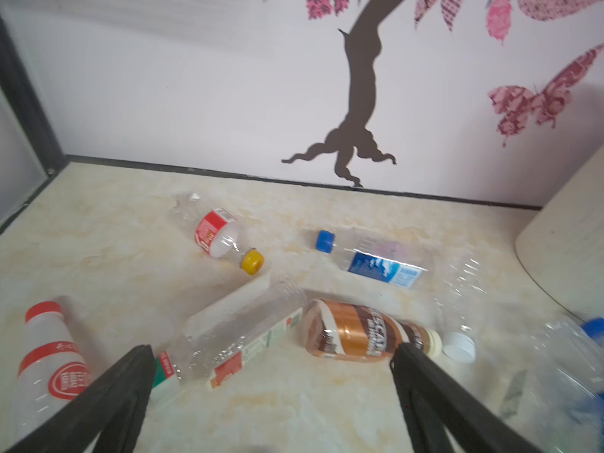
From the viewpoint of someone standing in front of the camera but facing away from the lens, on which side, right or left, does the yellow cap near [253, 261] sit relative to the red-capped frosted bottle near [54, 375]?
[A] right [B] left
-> [A] right
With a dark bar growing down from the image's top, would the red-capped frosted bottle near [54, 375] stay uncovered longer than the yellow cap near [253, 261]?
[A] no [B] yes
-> [B] yes
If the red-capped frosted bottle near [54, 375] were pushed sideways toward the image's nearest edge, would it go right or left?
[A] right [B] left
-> [B] left
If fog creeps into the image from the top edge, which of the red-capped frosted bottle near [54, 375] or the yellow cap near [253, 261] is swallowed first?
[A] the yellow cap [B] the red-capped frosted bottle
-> [A] the yellow cap
